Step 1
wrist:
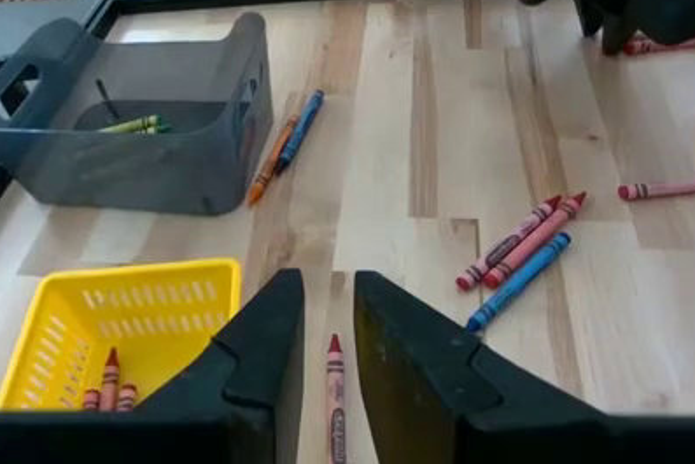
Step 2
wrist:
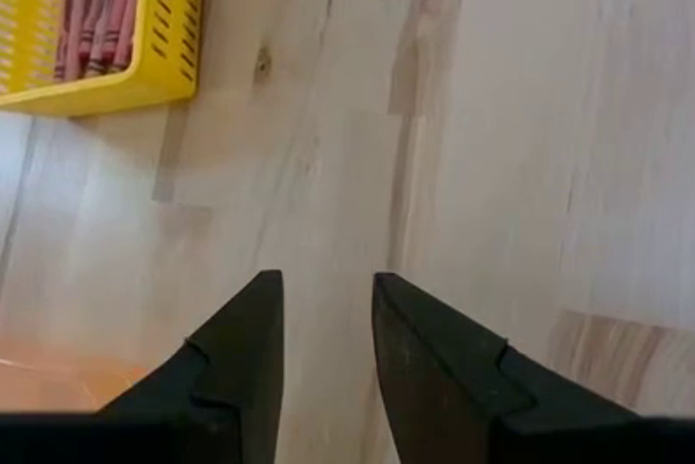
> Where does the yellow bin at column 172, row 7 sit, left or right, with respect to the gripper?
left
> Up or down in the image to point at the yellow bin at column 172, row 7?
up
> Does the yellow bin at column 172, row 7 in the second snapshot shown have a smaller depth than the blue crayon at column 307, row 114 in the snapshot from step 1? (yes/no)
yes
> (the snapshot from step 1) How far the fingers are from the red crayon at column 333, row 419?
about 19.8 cm
